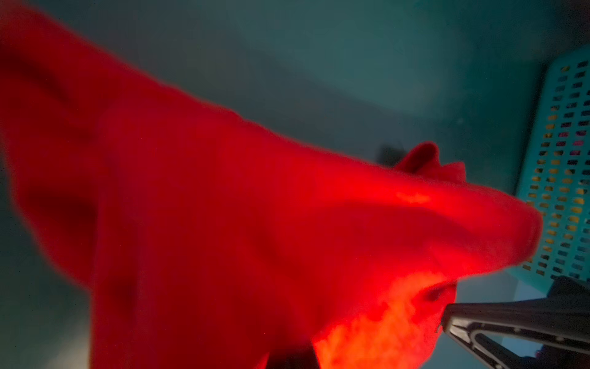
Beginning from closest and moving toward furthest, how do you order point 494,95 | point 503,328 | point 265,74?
1. point 265,74
2. point 503,328
3. point 494,95

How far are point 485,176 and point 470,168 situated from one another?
0.047 meters

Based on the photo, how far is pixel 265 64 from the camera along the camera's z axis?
97 millimetres

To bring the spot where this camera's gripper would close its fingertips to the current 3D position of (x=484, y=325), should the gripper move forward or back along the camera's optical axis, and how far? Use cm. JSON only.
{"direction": "forward", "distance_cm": 3.1}

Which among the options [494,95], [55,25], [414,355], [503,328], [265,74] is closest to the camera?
[55,25]

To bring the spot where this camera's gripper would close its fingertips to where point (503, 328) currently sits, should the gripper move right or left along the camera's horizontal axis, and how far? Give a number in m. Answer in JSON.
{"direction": "right", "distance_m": 0.126}

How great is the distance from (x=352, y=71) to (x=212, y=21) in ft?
0.253

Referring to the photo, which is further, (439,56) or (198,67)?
(439,56)

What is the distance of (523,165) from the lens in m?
0.289

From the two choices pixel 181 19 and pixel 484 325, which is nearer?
pixel 181 19

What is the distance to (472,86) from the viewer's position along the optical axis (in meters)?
0.191

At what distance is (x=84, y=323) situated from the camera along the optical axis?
0.083 metres

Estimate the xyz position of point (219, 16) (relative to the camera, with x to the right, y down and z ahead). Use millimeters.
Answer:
(-30, -67, 85)

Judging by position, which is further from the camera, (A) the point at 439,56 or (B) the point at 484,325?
(A) the point at 439,56

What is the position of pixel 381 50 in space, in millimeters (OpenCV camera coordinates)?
(56, -81, 128)

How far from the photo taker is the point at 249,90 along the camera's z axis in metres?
0.096

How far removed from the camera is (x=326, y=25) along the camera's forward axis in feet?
0.353

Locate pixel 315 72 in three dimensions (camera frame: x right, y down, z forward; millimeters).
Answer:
(12, -58, 109)

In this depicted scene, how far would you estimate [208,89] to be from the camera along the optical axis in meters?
0.088

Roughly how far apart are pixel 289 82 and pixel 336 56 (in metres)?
0.033

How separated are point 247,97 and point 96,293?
94mm

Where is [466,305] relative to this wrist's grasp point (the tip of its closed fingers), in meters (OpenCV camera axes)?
(0.112, 0.018, 0.038)

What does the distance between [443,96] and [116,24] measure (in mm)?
211

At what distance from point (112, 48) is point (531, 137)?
0.442m

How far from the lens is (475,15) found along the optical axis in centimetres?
17.4

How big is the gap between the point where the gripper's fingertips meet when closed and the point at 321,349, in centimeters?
5.2

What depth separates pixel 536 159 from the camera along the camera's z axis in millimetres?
277
